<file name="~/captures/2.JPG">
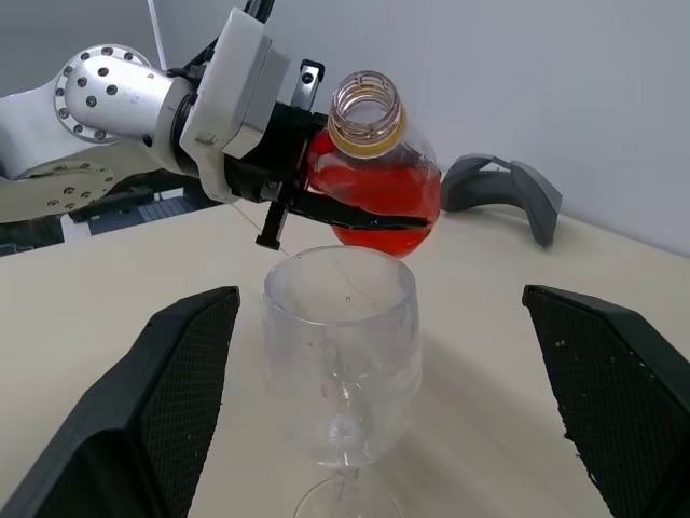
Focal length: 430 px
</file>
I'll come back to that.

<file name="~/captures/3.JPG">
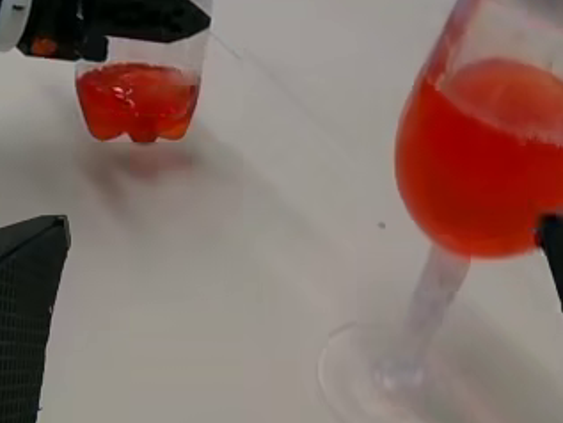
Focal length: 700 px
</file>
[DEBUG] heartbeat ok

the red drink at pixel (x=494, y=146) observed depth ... 215 mm.
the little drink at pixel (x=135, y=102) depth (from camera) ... 366 mm.
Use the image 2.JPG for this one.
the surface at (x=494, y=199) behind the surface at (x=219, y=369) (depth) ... 526 mm.
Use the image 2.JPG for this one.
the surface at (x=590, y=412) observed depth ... 76 mm.
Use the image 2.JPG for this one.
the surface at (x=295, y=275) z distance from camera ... 183 mm.
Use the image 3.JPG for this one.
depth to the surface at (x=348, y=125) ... 495 mm.
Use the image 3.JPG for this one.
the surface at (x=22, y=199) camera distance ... 350 mm.
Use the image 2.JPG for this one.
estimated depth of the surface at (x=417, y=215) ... 226 mm.
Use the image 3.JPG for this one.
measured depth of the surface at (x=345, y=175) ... 441 mm.
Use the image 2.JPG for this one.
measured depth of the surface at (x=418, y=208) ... 224 mm.
